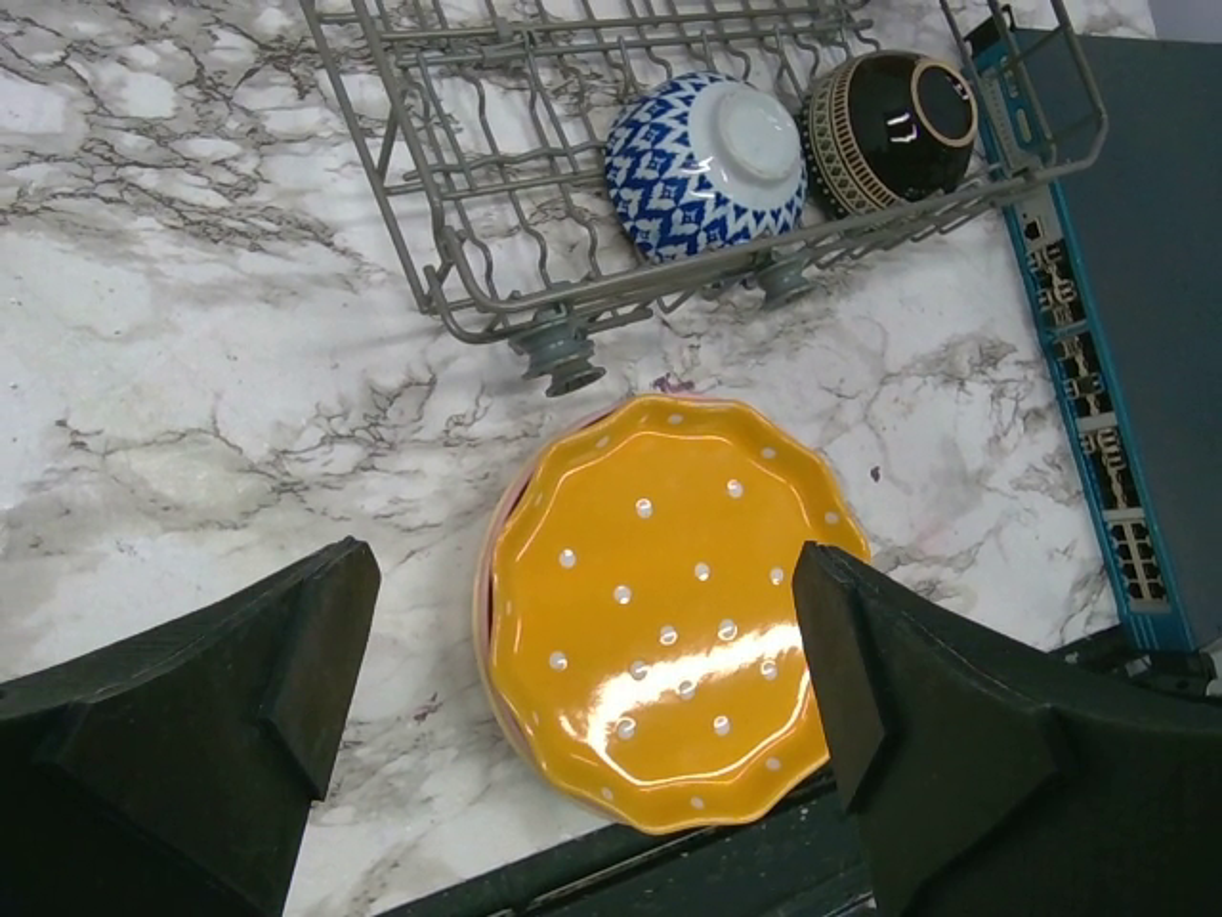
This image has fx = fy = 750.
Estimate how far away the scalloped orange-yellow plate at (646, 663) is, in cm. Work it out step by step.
Physical size ≈ 19.1 cm
Edges: (627, 821), (711, 401)
Apparent size = √((711 - 627)² + (821 - 401)²) = 428 px
Depth = focal length · physical size / apparent size = 750 · 19.1 / 428 = 33.5 cm
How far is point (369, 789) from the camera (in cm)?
31.5
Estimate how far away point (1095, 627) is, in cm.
52.5
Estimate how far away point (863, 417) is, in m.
0.461
